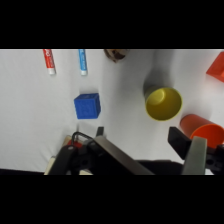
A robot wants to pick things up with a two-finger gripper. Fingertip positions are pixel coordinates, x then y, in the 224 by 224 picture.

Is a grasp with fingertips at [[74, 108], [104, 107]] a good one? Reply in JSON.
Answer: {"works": true}

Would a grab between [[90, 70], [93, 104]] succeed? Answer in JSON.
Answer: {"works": false, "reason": "finger_hits_object"}

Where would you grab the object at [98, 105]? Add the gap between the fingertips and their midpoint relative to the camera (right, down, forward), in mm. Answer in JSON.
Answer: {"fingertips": [[76, 94], [101, 114]], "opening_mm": 88, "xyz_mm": [-64, -25, 338]}

